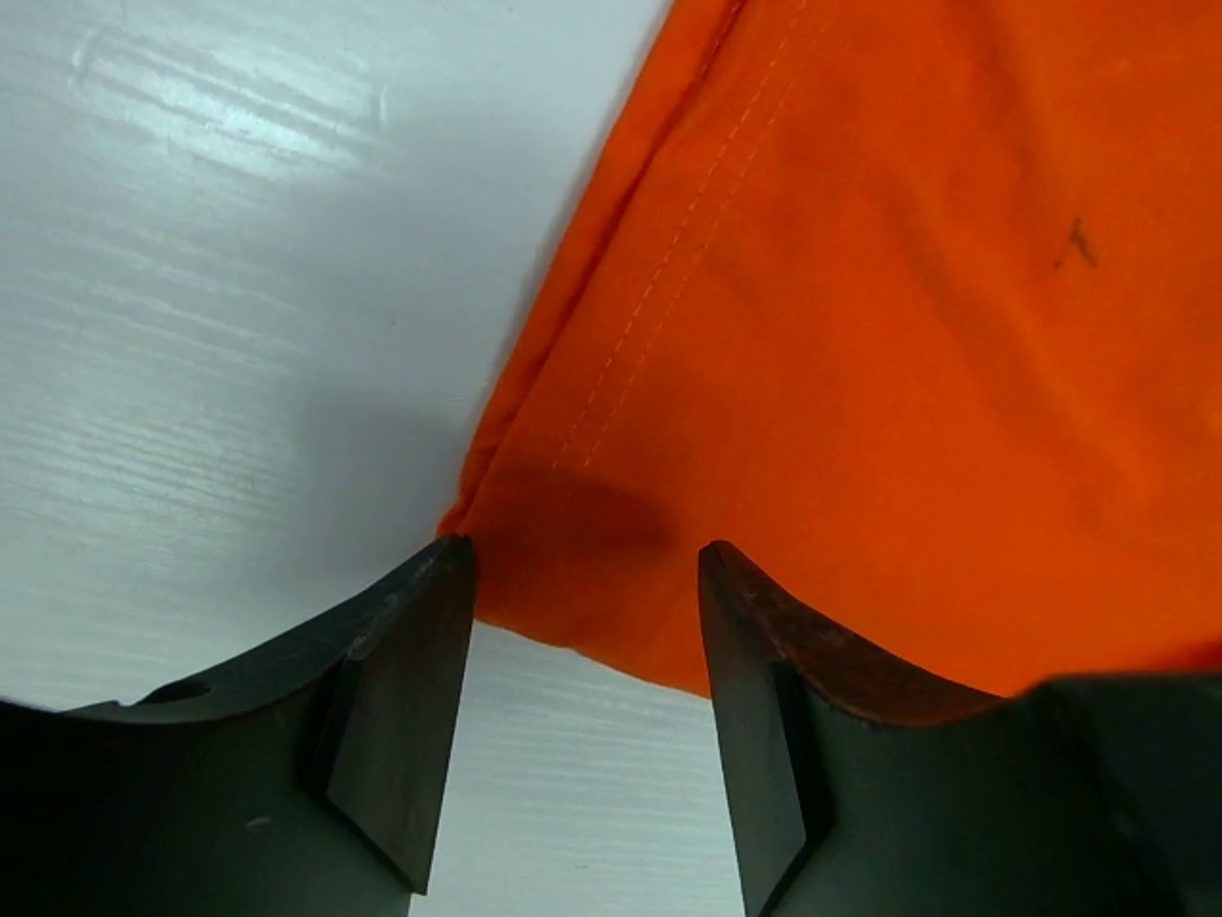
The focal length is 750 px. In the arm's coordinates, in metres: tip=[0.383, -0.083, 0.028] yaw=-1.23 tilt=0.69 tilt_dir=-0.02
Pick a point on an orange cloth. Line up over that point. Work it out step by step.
Orange cloth: at (875, 323)
Spot straight below the gripper: (576, 535)
Error right in the picture ≈ 0.066 m
Error up in the picture ≈ 0.042 m
Picture right, in the arm's axes = (cos(yaw), sin(yaw)) = (cos(-1.23), sin(-1.23)) = (0.334, -0.942)
Picture up, in the arm's axes = (-sin(yaw), cos(yaw)) = (0.942, 0.334)
Move = error right × picture right + error up × picture up = 0.066 × (0.334, -0.942) + 0.042 × (0.942, 0.334) = (0.062, -0.048) m
Target = tip + move = (0.383, -0.083) + (0.062, -0.048) = (0.445, -0.131) m
Distance to move = √(0.062² + (-0.048)²) = 0.078 m
Lined up to begin with (within 0.02 m)? 0.078 ≥ 0.02, so no
